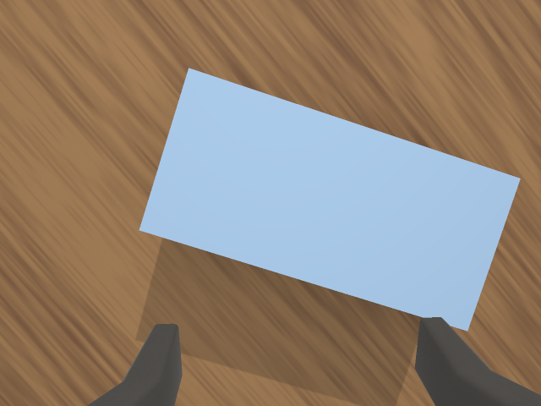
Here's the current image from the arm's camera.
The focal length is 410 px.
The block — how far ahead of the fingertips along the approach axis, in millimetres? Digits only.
57
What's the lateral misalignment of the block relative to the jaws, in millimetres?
right by 16
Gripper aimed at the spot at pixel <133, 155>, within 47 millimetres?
no
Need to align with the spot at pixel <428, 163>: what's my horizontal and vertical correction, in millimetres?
right by 54, up by 37
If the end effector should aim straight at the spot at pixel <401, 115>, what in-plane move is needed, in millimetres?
right by 62, up by 50
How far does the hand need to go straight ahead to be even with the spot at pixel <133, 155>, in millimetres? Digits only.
112
